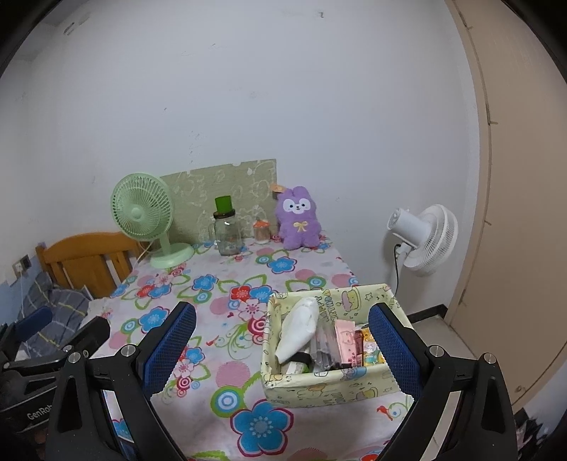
distance from the point at (346, 97) to the point at (380, 161) (cm): 28
straight-line distance the point at (352, 78) to the point at (149, 326) (cm): 100
depth to the point at (171, 376) (cm): 29
measured depth of the point at (149, 326) (cm): 40
camera-to-point at (352, 78) distance (cm): 61
the point at (380, 161) distance from viewpoint (cm): 75
range to the point at (160, 104) (cm): 59
the point at (346, 97) depth from viewpoint (cm): 65
